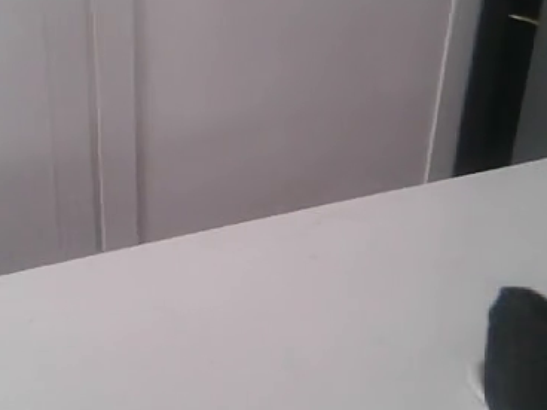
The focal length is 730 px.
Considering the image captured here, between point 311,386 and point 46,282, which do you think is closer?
point 311,386

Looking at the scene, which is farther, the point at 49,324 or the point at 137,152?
the point at 137,152

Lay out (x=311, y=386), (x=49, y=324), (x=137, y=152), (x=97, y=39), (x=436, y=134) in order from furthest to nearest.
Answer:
(x=436, y=134)
(x=137, y=152)
(x=97, y=39)
(x=49, y=324)
(x=311, y=386)

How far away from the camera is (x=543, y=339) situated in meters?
0.108

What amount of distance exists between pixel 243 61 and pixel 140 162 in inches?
8.51

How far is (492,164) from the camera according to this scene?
4.588 ft

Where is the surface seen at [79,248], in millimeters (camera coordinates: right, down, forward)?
(-292, 67, 1090)

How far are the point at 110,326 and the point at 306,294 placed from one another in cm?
15.0

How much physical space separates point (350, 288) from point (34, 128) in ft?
1.870

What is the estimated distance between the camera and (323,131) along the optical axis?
121.5cm

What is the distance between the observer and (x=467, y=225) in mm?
677

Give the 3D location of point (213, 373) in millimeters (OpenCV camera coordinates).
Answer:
(-40, 110, 487)

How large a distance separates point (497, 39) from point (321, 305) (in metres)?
0.887

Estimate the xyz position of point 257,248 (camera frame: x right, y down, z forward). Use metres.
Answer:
(-0.014, 0.037, 0.629)

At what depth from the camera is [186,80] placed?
1052mm

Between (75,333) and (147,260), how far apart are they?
4.16 inches

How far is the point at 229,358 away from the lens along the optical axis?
50.1 centimetres

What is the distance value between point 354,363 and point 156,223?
2.232 feet

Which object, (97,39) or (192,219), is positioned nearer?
(97,39)

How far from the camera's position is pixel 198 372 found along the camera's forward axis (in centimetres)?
48.8

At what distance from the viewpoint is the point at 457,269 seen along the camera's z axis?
0.611m

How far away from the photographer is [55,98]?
37.89 inches

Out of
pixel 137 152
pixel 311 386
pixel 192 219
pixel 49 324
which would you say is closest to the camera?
pixel 311 386
